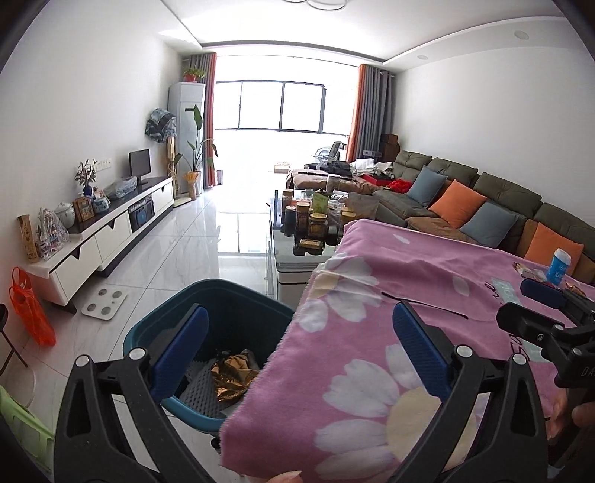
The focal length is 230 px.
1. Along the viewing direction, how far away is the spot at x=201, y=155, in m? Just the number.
2.932
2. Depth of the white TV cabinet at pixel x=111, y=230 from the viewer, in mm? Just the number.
1214
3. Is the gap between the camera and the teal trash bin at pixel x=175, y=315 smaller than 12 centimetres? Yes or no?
No
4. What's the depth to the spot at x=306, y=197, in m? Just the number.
1.629
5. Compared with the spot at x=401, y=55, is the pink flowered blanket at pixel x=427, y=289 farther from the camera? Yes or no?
No
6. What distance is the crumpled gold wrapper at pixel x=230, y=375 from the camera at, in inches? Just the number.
10.5
